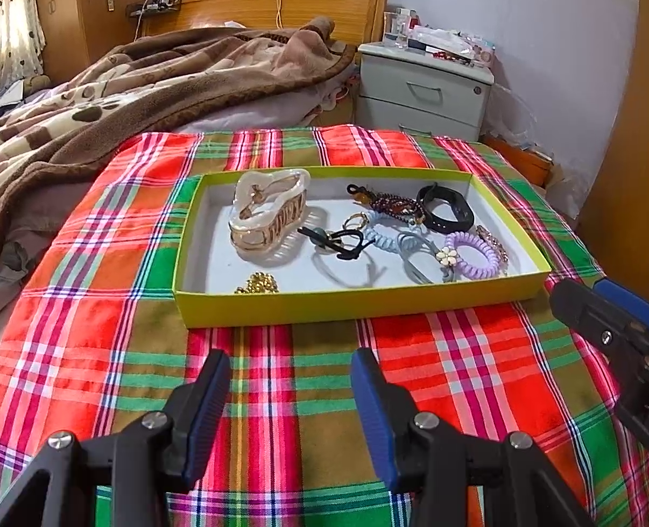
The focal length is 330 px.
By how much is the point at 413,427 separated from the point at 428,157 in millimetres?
398

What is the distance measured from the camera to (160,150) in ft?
1.234

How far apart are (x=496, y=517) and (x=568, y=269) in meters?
0.317

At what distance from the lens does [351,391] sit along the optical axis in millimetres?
182

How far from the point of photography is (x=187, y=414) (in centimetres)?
7.6

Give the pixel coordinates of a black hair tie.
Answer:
(334,241)

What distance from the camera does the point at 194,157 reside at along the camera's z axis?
368 mm

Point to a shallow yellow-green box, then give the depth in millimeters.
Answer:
(347, 308), 203 millimeters

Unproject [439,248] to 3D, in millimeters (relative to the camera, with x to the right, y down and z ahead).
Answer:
(100, -14, 276)

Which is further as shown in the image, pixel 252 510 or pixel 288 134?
pixel 288 134

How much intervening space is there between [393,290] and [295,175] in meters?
0.141

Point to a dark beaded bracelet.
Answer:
[388, 203]

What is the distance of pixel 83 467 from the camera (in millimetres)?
54

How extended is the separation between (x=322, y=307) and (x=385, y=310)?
4.4 centimetres

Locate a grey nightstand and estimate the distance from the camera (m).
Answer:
[423, 90], 0.844 m

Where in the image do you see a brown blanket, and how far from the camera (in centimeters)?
(25,144), 51.5 centimeters

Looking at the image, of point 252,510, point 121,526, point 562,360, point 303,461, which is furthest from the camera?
point 562,360

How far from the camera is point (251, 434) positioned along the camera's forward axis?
0.157m

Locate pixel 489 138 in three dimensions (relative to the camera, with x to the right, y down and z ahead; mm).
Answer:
(614, -453, 1042)

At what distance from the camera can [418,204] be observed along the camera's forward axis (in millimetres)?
301

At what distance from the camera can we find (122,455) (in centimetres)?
5.6

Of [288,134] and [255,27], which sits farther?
[255,27]

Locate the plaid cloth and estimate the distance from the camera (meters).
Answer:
(294,413), 0.170 meters
